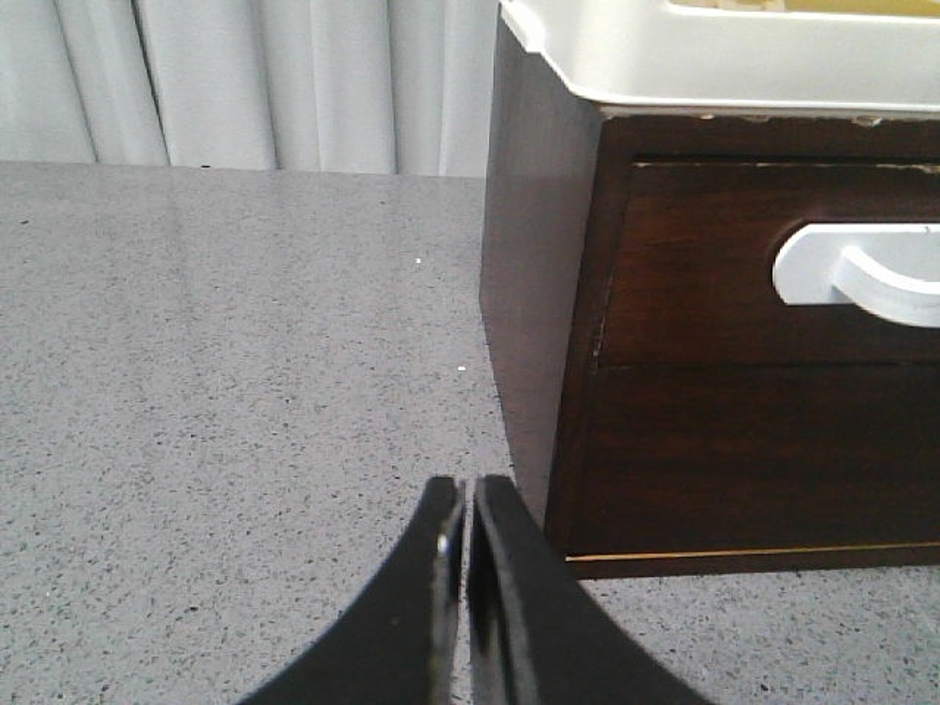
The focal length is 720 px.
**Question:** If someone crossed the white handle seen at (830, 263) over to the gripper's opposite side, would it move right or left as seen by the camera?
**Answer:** left

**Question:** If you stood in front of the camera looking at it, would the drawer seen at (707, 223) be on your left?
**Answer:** yes

